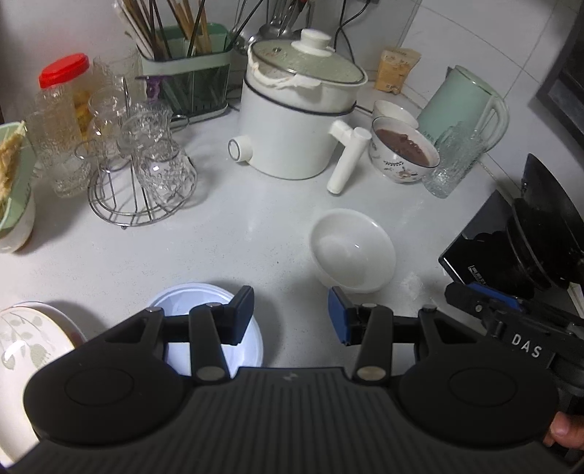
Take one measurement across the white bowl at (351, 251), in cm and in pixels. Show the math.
Real size: about 11.2 cm
Edge pixels: (309, 251), (394, 251)
Apparent size = 394 - 309 = 85 px
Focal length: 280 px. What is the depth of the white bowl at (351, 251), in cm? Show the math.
Depth = focal length * real size / apparent size = 280 * 11.2 / 85 = 36.9 cm
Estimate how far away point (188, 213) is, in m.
0.351
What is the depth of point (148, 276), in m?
0.286
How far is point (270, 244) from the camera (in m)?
0.355
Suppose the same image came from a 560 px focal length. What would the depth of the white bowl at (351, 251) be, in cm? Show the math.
Depth = focal length * real size / apparent size = 560 * 11.2 / 85 = 73.8 cm
